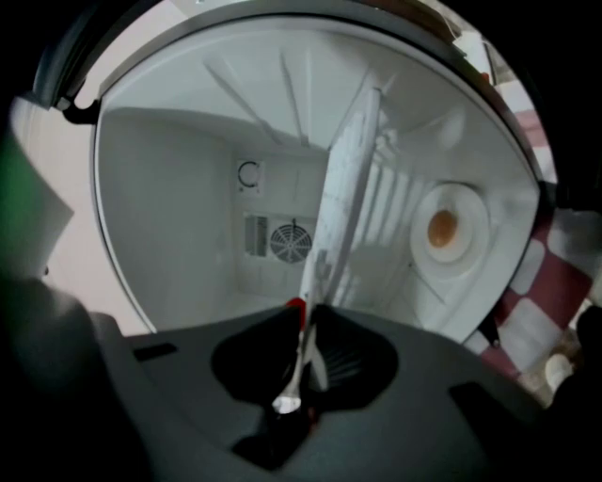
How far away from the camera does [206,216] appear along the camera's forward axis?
193mm

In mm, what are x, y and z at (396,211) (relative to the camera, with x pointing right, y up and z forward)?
(174, 52, 240)

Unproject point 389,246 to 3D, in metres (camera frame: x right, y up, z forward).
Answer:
(0.176, -0.015, 0.267)

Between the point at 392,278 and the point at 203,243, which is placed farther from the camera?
the point at 392,278

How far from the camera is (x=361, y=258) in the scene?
0.926ft

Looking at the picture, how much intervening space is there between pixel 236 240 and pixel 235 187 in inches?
4.16

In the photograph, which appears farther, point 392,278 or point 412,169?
point 392,278

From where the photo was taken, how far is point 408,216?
0.24 meters

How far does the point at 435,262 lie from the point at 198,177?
0.37m

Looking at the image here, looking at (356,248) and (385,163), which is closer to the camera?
(385,163)

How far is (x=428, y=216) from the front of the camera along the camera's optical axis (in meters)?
0.19

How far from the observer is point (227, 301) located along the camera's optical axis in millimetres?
288

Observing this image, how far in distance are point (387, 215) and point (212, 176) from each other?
12.03 inches

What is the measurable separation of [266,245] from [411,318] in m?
0.32

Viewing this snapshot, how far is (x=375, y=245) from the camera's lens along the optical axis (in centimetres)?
26.9

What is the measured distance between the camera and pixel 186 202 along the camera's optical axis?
0.15 metres

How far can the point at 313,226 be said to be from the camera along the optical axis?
254 millimetres
